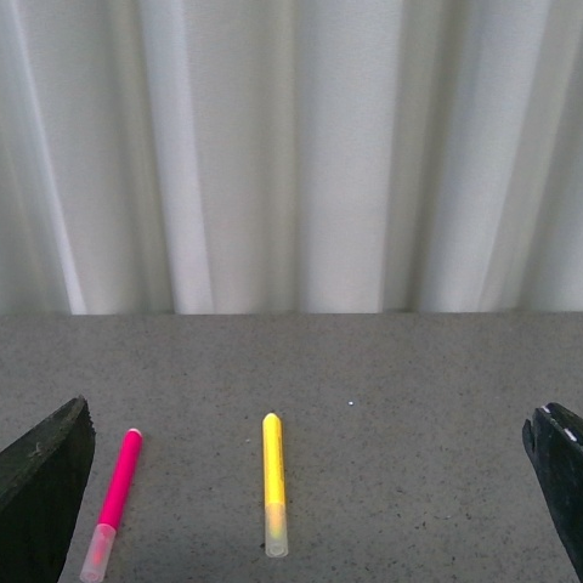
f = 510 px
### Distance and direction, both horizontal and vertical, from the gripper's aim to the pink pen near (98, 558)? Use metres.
0.123 left, then 0.250 down

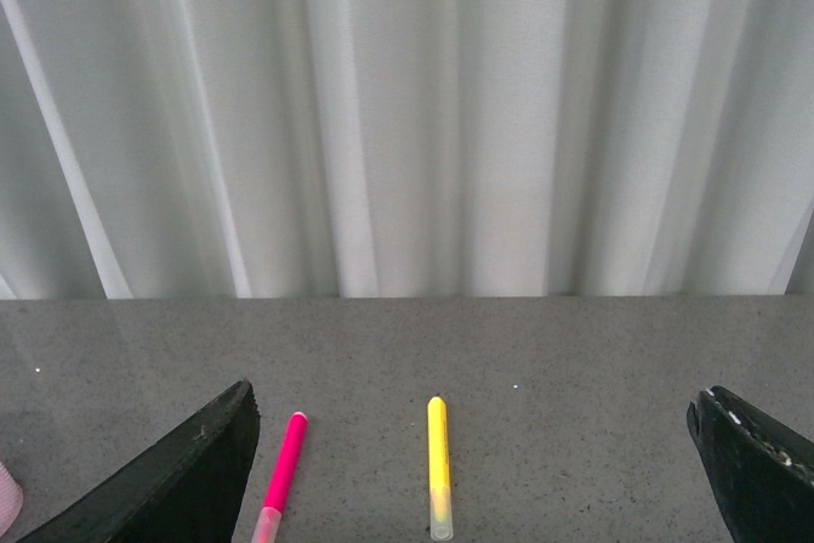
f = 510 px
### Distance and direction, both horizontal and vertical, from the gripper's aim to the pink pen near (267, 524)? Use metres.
0.124 left, then 0.249 down

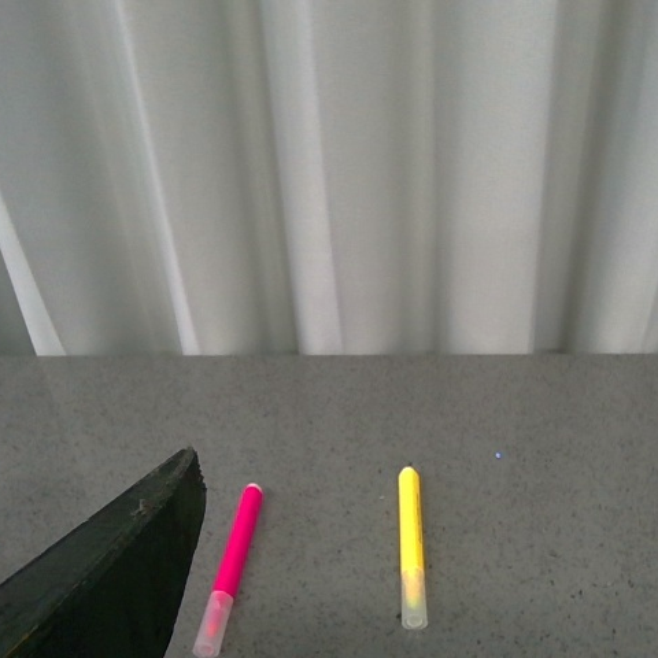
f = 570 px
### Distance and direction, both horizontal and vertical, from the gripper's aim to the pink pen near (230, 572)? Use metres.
0.122 left, then 0.251 down

